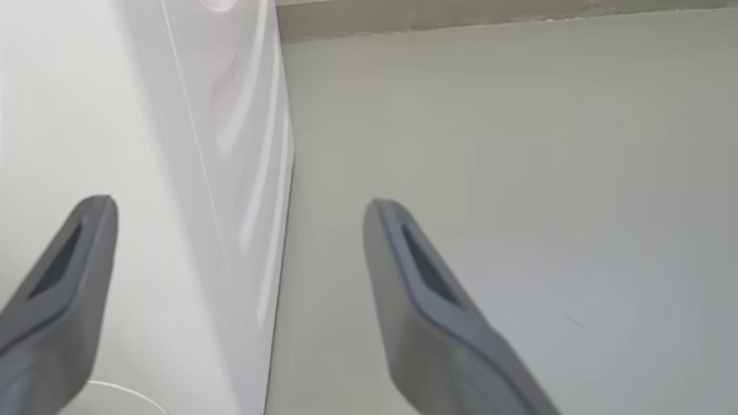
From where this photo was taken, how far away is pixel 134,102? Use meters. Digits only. 0.27
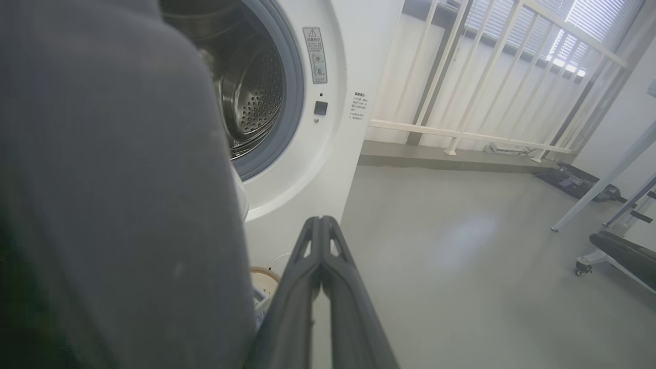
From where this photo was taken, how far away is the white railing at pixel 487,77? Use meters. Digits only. 1.47
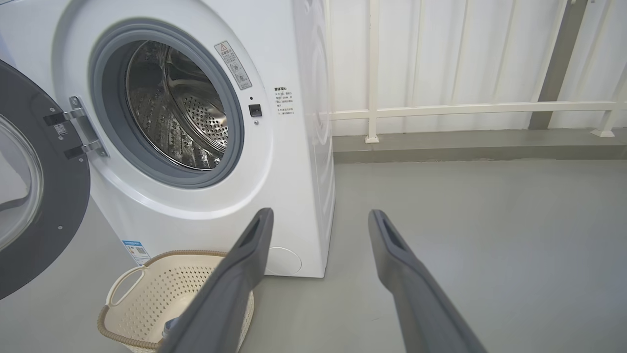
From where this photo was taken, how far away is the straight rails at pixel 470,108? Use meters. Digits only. 1.10
